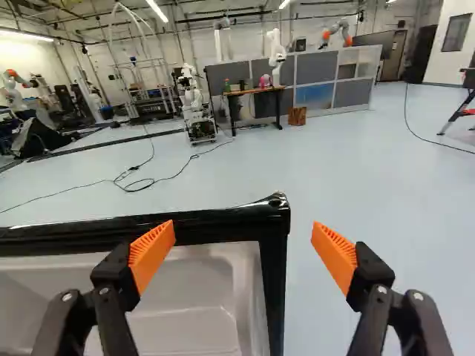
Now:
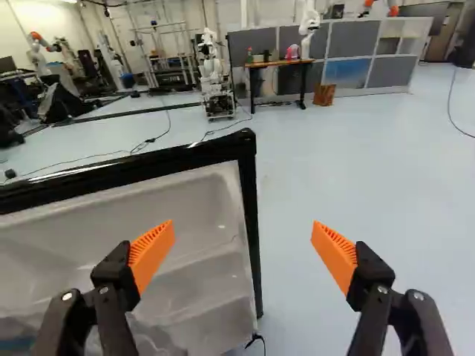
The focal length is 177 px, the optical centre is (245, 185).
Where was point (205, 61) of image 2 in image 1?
[186, 91]
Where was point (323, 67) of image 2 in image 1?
[293, 93]
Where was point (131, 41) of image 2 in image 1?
[110, 76]
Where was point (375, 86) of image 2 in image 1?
[340, 106]
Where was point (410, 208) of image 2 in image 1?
[386, 208]
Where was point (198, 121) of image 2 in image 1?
[182, 146]
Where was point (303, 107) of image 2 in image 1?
[280, 127]
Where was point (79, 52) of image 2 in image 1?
[55, 87]
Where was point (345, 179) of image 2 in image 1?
[326, 189]
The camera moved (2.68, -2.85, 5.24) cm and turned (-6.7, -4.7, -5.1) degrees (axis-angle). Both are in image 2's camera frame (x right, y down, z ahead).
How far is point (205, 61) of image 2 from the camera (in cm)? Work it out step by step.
Same point in image 1: (186, 91)
Lens distortion: small
Corrected for the turn = (186, 91) rotated by (6.7, 4.7, 5.1) degrees = (208, 61)
Disparity in x = 208 - 205 = 3 px, too small to triangulate
Depth ~ 232.5 cm
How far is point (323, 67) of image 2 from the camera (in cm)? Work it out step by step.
Same point in image 1: (293, 93)
Lens distortion: small
Corrected for the turn = (293, 93) rotated by (6.7, 4.7, 5.1) degrees = (323, 68)
Disparity in y = 68 - 67 = 1 px, too small to triangulate
Depth ~ 320.5 cm
